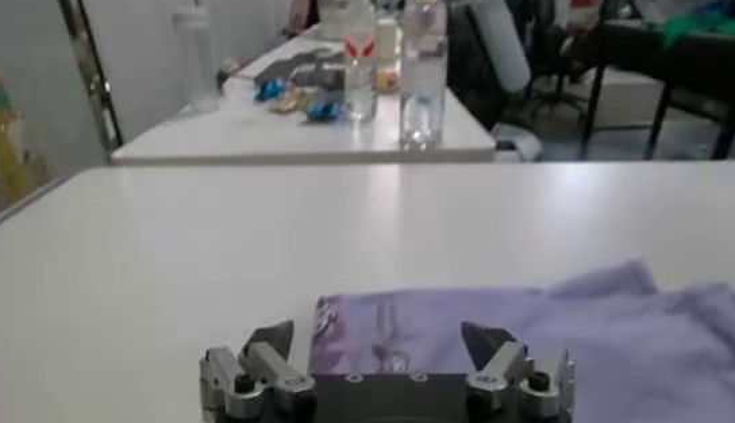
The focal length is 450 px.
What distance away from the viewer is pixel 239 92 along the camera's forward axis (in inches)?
40.80

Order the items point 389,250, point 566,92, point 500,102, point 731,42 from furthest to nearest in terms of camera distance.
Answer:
1. point 566,92
2. point 500,102
3. point 731,42
4. point 389,250

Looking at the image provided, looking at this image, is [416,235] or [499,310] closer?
[499,310]

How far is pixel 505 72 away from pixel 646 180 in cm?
172.5

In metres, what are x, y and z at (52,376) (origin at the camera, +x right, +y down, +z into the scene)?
(-0.204, 0.106, 0.275)

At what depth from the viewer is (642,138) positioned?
10.184 feet

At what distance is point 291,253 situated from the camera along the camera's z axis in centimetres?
40.7

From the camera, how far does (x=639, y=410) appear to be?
0.246 metres

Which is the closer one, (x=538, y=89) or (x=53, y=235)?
(x=53, y=235)

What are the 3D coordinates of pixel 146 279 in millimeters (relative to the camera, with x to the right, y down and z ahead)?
(-190, 58, 372)

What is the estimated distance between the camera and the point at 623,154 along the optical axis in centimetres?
284.3

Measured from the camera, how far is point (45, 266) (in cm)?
38.7

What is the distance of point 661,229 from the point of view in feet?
1.437

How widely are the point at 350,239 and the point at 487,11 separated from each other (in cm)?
186.4

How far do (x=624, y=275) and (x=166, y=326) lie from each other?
0.351m

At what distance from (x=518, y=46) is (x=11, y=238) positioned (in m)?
2.105

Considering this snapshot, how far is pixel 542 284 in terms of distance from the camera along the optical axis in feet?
1.180

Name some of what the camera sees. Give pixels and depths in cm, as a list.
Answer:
- clothes (620, 349): 28.2 cm
